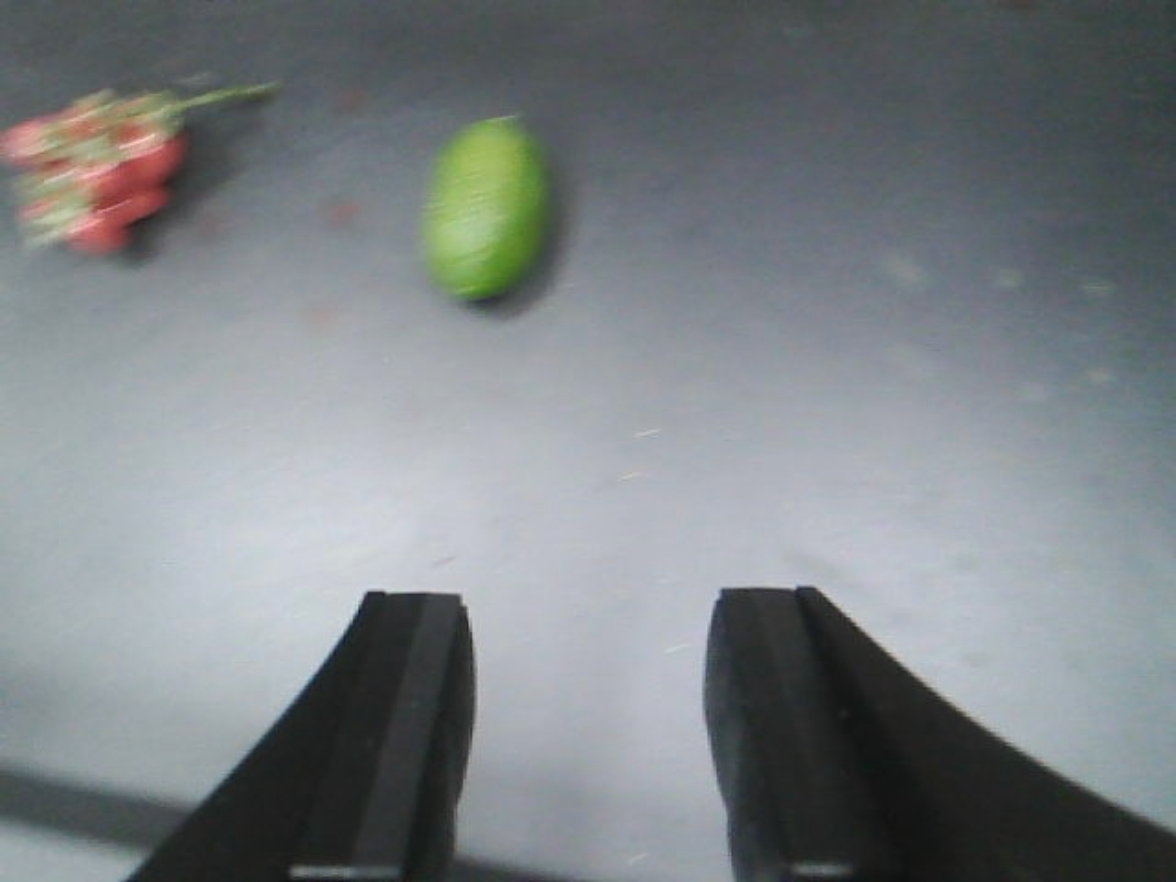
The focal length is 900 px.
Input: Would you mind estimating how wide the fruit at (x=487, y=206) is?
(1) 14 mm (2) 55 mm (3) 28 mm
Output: (2)
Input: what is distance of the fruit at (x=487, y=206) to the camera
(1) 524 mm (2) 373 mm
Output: (2)
